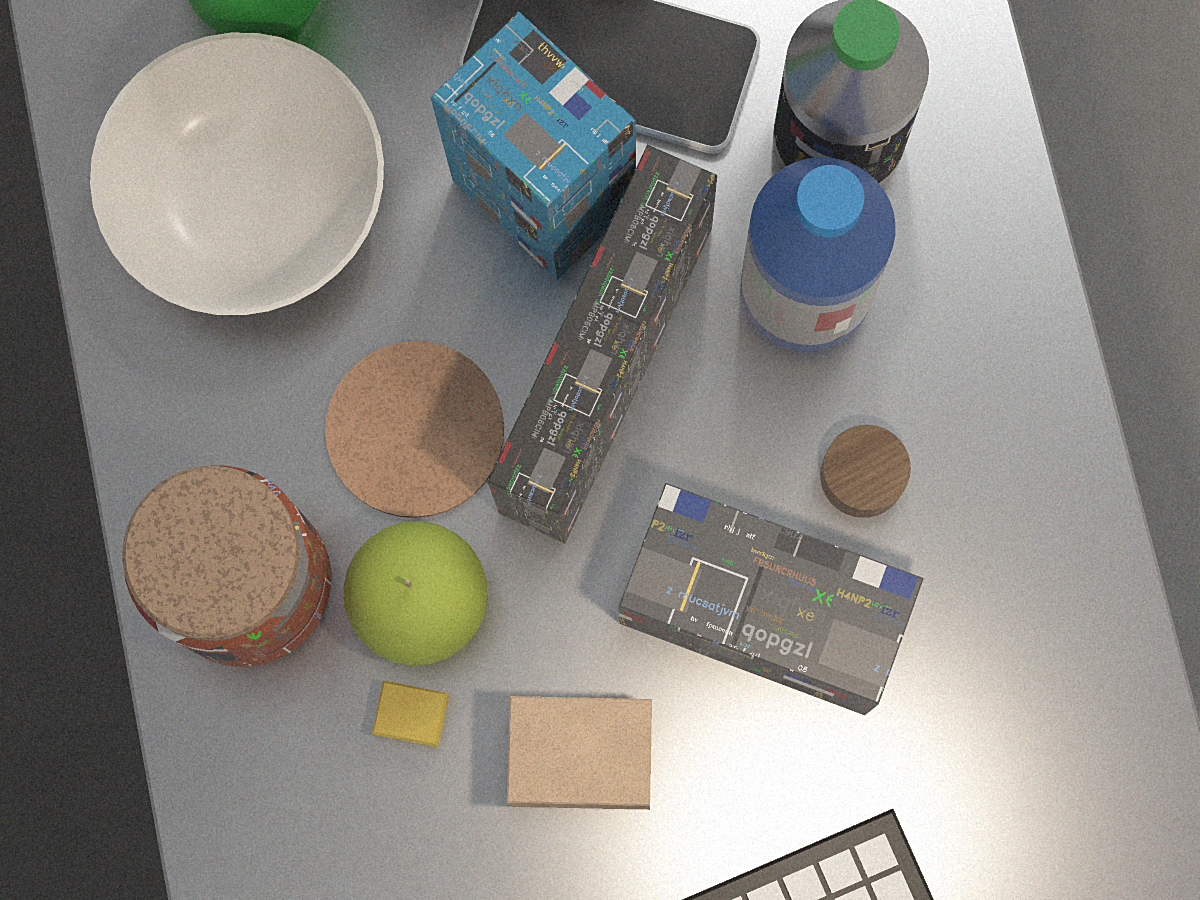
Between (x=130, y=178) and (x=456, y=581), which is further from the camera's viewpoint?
(x=130, y=178)

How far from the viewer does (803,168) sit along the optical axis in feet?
3.628

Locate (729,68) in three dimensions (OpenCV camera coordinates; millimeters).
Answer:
(67, -198, 1234)

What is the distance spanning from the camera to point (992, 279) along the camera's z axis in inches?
47.99

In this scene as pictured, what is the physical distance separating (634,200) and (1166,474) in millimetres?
785

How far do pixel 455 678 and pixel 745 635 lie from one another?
160mm

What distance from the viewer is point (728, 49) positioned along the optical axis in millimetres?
1236

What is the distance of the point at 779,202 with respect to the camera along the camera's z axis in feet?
3.594

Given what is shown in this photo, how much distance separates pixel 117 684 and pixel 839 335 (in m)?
0.999

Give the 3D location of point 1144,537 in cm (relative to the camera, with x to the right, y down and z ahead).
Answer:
(27.3, 4.4, 119.3)

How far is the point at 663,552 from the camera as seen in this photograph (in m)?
1.122

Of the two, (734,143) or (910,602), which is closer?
(910,602)

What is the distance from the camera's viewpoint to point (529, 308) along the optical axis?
1221 millimetres

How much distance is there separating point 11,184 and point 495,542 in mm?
1039

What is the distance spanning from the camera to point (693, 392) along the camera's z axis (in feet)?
3.973

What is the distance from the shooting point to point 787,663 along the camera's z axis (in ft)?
3.647
